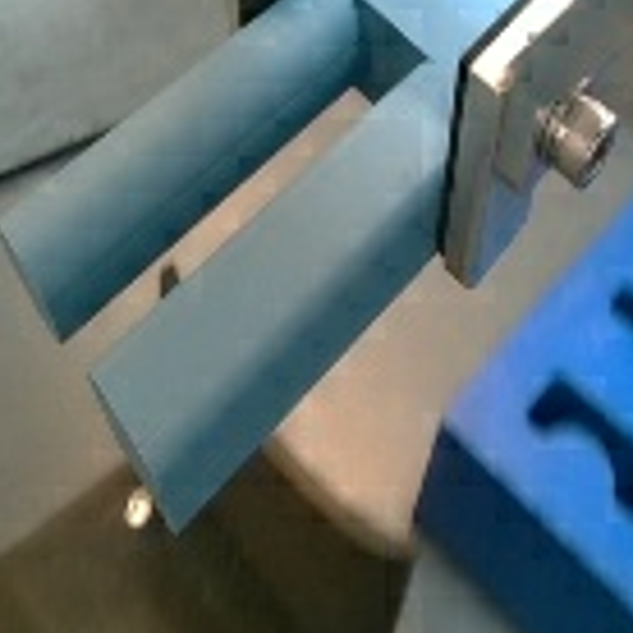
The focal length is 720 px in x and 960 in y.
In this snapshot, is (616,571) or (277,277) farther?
(616,571)

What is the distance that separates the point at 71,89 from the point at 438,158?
1.141 feet

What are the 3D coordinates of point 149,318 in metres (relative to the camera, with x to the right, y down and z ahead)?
(-0.026, 0.000, 0.113)

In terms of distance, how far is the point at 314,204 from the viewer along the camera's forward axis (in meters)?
0.120

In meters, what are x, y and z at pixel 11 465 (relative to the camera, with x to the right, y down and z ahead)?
(-0.124, 0.045, 0.297)

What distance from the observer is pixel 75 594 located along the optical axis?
263mm

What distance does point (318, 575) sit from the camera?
24.7 centimetres

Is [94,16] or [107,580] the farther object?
[94,16]

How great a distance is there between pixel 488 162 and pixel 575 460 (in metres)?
0.187

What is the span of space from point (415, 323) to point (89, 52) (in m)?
0.230

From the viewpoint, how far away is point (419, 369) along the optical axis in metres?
0.364

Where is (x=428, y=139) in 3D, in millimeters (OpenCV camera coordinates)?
(20, -24, 127)

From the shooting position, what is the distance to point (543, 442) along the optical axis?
0.912ft

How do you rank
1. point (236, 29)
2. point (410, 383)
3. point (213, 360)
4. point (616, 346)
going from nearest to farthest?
point (213, 360)
point (236, 29)
point (616, 346)
point (410, 383)

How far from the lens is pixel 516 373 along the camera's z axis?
29.8 centimetres

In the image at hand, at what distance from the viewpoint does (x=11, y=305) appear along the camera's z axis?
0.348 m

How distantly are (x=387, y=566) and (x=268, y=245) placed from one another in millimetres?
124

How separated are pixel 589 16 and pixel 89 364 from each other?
10.81 inches

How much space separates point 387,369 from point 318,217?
247 millimetres

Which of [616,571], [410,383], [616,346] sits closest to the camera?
[616,571]

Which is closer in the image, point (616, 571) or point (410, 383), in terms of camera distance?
point (616, 571)

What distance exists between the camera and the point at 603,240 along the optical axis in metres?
0.364

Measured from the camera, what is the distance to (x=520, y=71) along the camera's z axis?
4.12 inches
